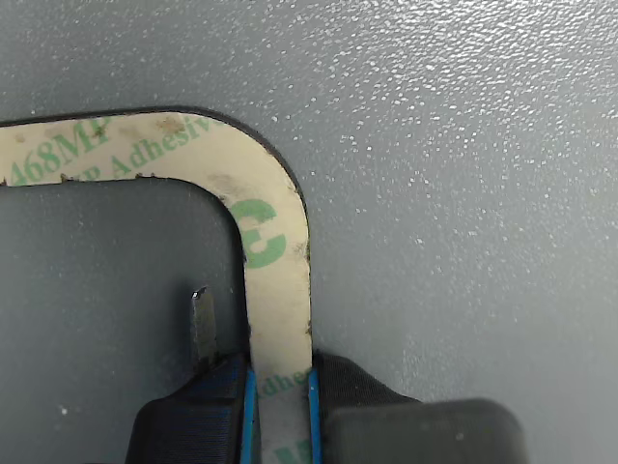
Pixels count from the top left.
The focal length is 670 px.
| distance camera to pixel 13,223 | 4.2 in |
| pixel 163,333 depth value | 4.6 in |
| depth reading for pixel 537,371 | 4.9 in |
